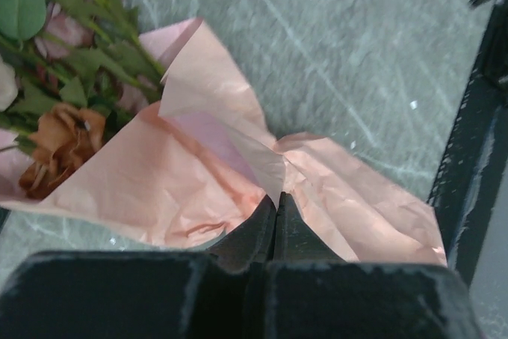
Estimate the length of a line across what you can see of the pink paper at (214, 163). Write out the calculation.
Actual size ≈ 17.0 cm
Opposite edges: (209, 239), (223, 46)
Size in pixels = √((223 − 209)² + (239 − 46)²) = 194 px
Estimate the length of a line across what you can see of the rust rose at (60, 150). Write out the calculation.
Actual size ≈ 3.4 cm
Opposite edges: (38, 127), (77, 169)
Size in pixels = √((77 − 38)² + (169 − 127)²) = 57 px
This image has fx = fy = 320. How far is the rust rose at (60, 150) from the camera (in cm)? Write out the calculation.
Depth = focal length × actual size ÷ size in pixels = 320 × 3.4 ÷ 57 = 19.1 cm
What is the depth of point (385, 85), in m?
0.397
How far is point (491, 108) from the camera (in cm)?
46.8
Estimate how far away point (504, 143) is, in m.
0.478
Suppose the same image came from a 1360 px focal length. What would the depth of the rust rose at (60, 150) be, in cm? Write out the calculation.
Depth = focal length × actual size ÷ size in pixels = 1360 × 3.4 ÷ 57 = 81.1 cm
